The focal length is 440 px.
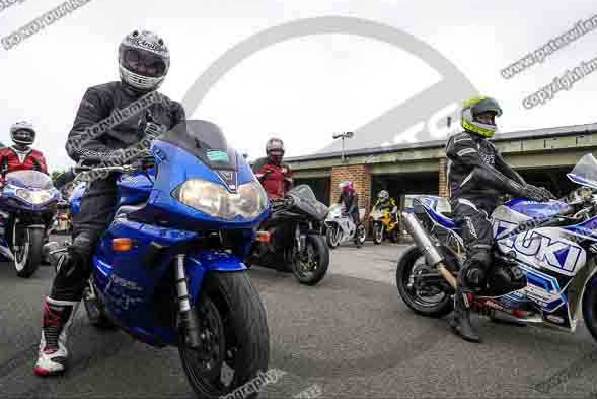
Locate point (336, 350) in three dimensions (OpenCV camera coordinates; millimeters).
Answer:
(257, 1016, 2965)

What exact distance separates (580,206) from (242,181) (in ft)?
8.27

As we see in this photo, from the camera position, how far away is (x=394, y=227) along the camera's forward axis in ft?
48.6

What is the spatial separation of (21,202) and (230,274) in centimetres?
472

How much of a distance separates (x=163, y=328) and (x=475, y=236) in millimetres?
2418

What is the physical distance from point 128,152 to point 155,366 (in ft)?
4.09

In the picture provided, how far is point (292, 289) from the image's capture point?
5.15 metres

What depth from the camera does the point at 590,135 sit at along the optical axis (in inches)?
356

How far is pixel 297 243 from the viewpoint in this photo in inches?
228

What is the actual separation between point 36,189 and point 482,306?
5340 mm

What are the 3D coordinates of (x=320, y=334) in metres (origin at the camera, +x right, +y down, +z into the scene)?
(0.18, 1.02, 3.36)

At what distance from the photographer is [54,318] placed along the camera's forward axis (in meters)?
2.62

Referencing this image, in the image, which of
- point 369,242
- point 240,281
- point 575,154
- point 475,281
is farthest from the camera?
point 369,242

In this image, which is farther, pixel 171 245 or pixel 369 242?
pixel 369 242

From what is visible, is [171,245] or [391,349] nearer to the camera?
[171,245]

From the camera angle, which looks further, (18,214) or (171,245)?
(18,214)

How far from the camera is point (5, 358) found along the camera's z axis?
278 centimetres

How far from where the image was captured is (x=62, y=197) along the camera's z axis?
5.83m

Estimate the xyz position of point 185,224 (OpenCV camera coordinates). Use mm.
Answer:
(-471, 107, 1902)

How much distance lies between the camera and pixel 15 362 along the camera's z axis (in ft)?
8.90

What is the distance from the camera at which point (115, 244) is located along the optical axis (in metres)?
2.07

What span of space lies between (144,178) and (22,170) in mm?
4978

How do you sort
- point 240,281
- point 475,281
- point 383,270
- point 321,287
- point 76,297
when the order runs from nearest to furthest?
point 240,281 < point 76,297 < point 475,281 < point 321,287 < point 383,270
